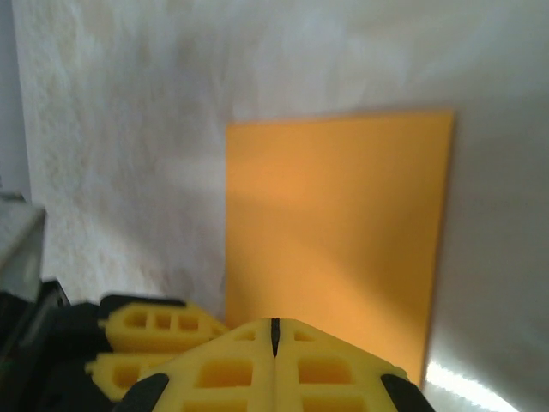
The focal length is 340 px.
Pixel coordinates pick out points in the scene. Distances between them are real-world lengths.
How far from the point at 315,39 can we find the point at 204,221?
0.336 feet

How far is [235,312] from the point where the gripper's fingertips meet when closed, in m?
0.075

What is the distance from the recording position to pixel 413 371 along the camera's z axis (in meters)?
0.100

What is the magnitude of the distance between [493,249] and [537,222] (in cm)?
1.1

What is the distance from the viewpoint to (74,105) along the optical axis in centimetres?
33.2

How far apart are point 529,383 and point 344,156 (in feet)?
0.250

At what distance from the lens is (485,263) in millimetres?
84

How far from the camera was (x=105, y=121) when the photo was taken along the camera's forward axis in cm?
27.0

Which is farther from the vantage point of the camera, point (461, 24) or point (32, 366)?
point (32, 366)

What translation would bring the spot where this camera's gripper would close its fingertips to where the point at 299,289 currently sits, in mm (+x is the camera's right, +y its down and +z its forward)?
(9, -4, 38)

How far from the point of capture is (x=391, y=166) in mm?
99

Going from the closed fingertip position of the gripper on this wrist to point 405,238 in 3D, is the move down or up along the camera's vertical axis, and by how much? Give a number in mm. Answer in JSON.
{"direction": "up", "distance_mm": 27}

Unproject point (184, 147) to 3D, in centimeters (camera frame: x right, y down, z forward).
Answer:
(-4.9, -3.4, 18.3)

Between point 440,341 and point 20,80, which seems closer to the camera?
point 440,341

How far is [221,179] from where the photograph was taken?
16.2 cm

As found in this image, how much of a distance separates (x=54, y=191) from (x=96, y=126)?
8.13 inches

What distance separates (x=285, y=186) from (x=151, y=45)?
0.137 meters

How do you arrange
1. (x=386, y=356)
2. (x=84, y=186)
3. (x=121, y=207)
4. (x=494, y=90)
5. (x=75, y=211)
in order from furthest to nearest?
(x=75, y=211)
(x=84, y=186)
(x=121, y=207)
(x=386, y=356)
(x=494, y=90)

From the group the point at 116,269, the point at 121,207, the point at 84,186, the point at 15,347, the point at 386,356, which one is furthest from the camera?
the point at 84,186

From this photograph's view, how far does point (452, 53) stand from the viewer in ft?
0.276

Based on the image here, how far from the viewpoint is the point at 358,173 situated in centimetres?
10.7

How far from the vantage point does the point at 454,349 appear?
9.1 cm

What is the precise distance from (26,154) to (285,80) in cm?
64.4

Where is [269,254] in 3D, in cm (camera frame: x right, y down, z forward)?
(-0.2, 1.9, 14.2)

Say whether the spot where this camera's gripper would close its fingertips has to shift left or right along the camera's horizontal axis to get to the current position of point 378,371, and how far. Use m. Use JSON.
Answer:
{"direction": "right", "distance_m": 0.019}

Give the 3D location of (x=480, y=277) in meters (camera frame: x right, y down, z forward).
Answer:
(0.052, 0.017, 0.085)

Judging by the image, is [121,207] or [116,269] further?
[116,269]
